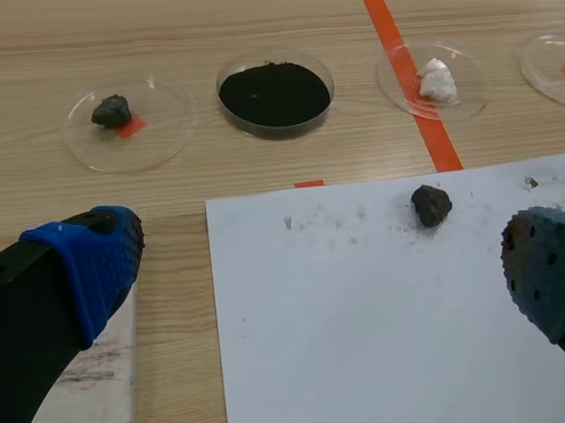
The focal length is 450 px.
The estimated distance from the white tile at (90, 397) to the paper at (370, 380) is 14 cm.
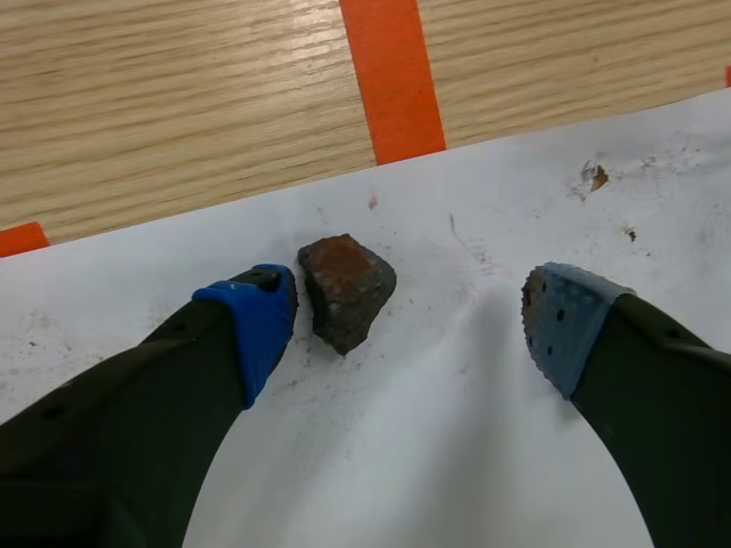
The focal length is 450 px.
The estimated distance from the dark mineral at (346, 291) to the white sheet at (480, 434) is 7 cm.
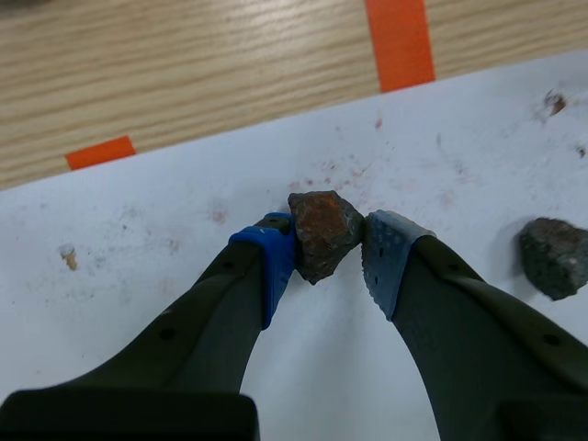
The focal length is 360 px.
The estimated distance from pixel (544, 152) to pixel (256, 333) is 12 cm.
